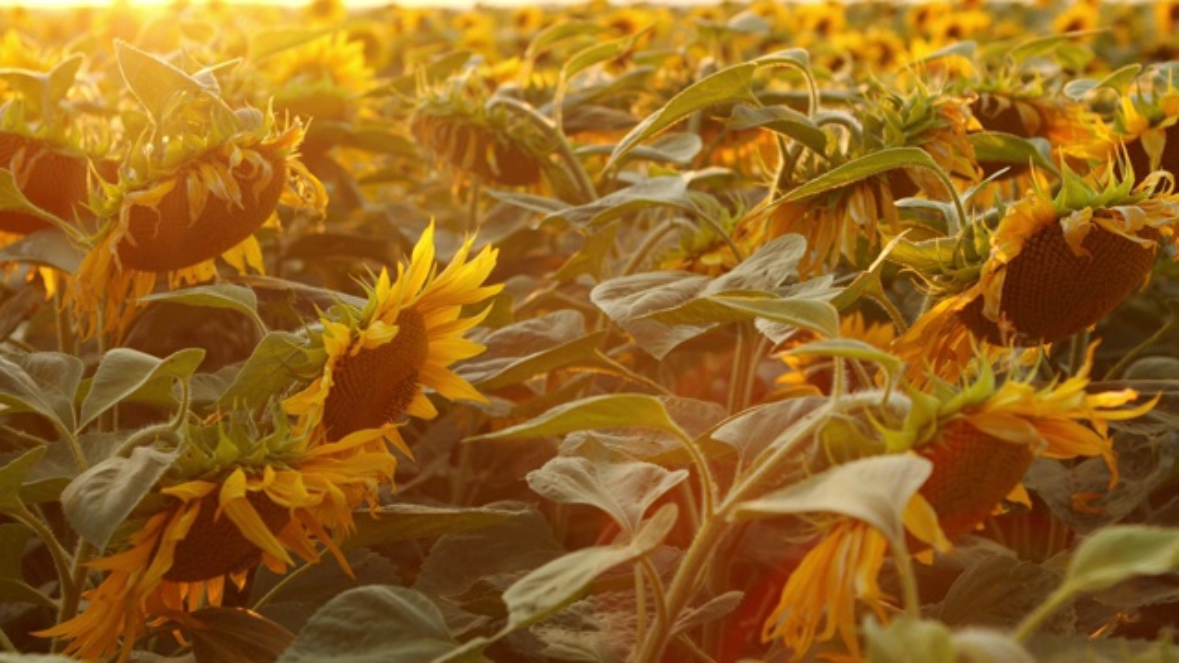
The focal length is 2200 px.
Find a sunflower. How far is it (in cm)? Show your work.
Position in the image: (190, 210)
Edges: (72, 302), (301, 124)
Apparent size = sqrt((301 - 72)^2 + (302 - 124)^2) = 290 px
Physical size ≈ 26.2 cm
Distance = focal length * physical size / apparent size = 2200 * 26.2 / 290 = 198.8 cm
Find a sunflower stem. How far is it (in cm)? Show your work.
Position in the image: (557, 140)
Edges: (503, 96), (595, 199)
Apparent size = sqrt((595 - 503)^2 + (199 - 96)^2) = 138 px
Physical size ≈ 15.9 cm
Distance = focal length * physical size / apparent size = 2200 * 15.9 / 138 = 253.5 cm
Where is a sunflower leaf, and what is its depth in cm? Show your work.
Position in the image: (594, 418)
Edges: (466, 439), (665, 409)
Apparent size = sqrt((665 - 466)^2 + (439 - 409)^2) = 201 px
Physical size ≈ 13.8 cm
Distance = focal length * physical size / apparent size = 2200 * 13.8 / 201 = 151.0 cm
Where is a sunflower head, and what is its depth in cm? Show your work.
Position in the image: (1001, 435)
Edges: (890, 450), (1155, 398)
Apparent size = sqrt((1155 - 890)^2 + (450 - 398)^2) = 270 px
Physical size ≈ 18.5 cm
Distance = focal length * physical size / apparent size = 2200 * 18.5 / 270 = 150.7 cm
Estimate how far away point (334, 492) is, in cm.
171.1
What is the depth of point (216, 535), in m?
1.711
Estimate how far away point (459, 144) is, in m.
2.604
